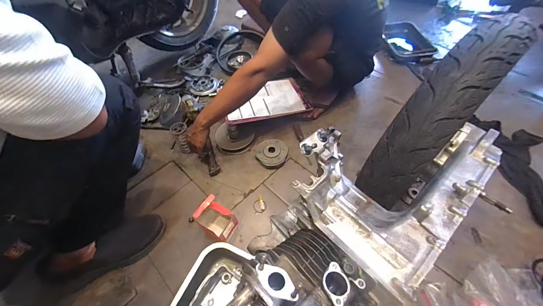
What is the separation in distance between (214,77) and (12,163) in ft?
2.836

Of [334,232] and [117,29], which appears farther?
[117,29]

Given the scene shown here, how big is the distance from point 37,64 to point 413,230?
58.1 cm

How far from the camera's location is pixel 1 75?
0.302 metres

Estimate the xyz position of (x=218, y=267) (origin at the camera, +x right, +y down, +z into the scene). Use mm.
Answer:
(-139, 301, 632)

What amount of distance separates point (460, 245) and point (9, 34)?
1.030 meters

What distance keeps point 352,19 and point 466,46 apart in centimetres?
33.4

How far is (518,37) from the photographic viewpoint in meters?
0.368

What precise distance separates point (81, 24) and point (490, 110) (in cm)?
147.6

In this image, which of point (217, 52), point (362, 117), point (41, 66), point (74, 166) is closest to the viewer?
point (41, 66)

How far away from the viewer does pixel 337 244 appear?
350 millimetres

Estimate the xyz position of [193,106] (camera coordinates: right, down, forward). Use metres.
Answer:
(-0.301, -0.182, 0.931)

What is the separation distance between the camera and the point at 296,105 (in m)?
0.939

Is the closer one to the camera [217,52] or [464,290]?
[464,290]

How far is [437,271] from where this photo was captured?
650 millimetres

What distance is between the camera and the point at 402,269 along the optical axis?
0.325 metres

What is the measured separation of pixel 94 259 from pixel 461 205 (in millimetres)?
852

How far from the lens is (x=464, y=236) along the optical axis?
700mm

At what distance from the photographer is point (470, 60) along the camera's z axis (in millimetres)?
358

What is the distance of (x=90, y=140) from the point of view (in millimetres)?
514

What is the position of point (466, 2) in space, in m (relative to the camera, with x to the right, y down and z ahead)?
(1.229, -0.944, 1.510)

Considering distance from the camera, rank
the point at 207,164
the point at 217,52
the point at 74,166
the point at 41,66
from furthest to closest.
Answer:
the point at 217,52
the point at 207,164
the point at 74,166
the point at 41,66

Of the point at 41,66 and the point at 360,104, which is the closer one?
the point at 41,66
